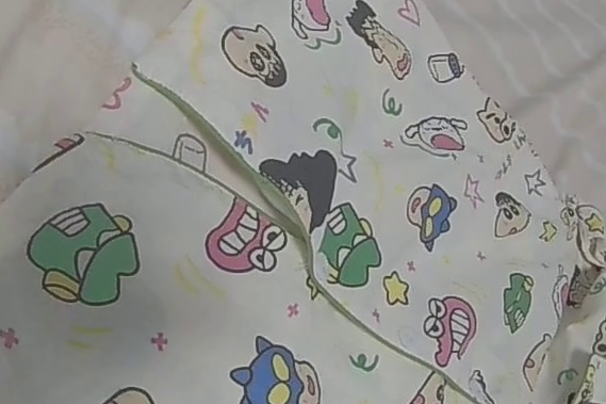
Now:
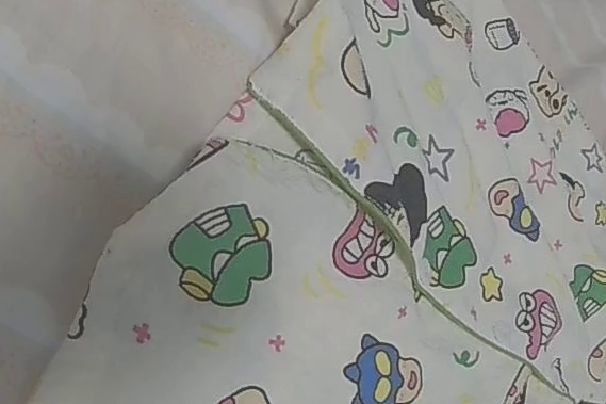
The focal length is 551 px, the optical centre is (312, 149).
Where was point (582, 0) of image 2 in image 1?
[529, 32]
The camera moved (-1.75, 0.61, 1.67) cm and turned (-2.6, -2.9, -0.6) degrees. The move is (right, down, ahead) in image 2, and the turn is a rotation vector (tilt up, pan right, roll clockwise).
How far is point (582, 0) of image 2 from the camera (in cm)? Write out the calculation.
In image 1: (529, 32)
Lens distortion: too large to triangulate
Estimated depth ≈ 51.9 cm
